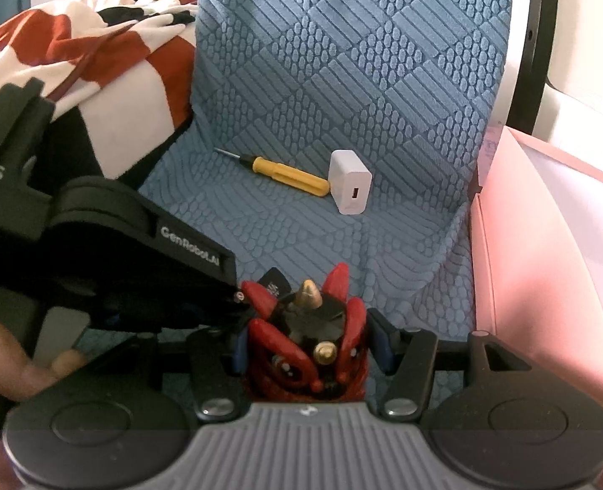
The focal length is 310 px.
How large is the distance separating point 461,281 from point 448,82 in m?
0.199

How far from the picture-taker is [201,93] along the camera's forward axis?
35.4cm

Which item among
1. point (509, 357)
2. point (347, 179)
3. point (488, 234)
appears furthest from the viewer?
point (347, 179)

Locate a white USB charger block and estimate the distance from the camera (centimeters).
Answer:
(349, 187), 30.9 centimeters

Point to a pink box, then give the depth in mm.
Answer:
(557, 256), 120 mm

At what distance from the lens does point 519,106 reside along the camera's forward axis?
0.811 ft

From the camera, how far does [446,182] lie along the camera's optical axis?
0.321 meters

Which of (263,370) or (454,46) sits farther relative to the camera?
(454,46)

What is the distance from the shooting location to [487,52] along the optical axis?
8.76 inches

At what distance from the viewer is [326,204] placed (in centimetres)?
33.8

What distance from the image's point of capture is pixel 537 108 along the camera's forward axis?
23.3 centimetres

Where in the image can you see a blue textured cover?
[347, 88]

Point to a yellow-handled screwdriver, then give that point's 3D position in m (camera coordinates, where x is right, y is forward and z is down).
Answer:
(288, 177), at (-0.014, 0.338, -0.075)

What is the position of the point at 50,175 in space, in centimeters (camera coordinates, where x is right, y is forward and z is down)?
(-24.7, 22.3, -6.7)

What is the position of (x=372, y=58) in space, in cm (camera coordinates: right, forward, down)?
(7.2, 27.3, -19.4)

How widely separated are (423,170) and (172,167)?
1.017ft

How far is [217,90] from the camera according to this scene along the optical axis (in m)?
0.345

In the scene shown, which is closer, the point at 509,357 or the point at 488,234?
the point at 509,357

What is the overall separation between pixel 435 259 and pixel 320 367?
22.1 centimetres

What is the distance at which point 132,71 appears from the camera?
0.935 ft

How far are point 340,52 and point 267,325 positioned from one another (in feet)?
0.972
